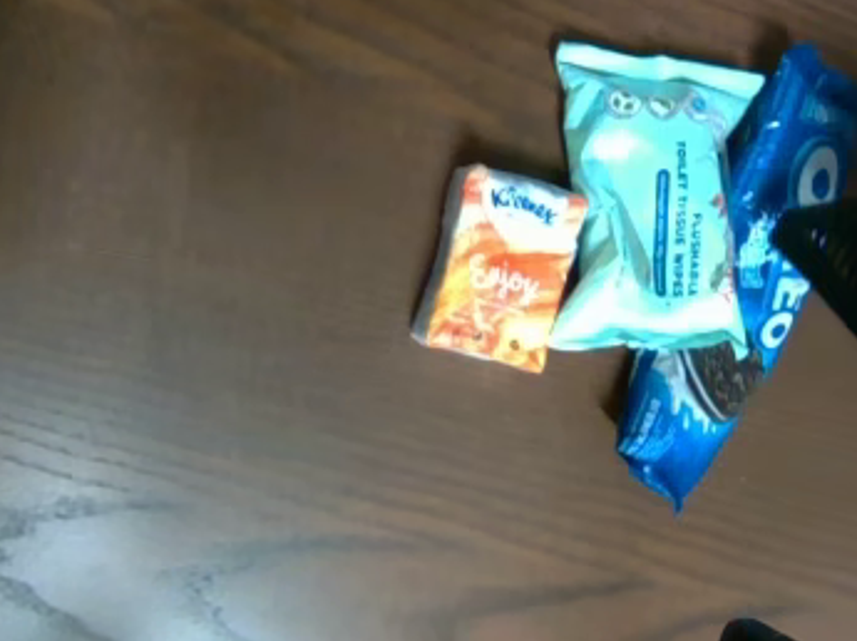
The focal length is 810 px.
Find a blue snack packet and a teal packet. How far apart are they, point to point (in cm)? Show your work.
Blue snack packet: pixel (793, 142), depth ≈ 32.4 cm
Teal packet: pixel (654, 108), depth ≈ 31.0 cm
Difference in the image plane ≈ 6.3 cm
Depth difference = 32.4 - 31.0 = 1.4 cm
Straight-line distance = √(difference in the image plane² + depth difference²) = √(6.3² + 1.4²) = 6.5 cm
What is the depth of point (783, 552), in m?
0.385
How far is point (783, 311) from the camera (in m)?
0.338
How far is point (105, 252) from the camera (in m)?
0.318
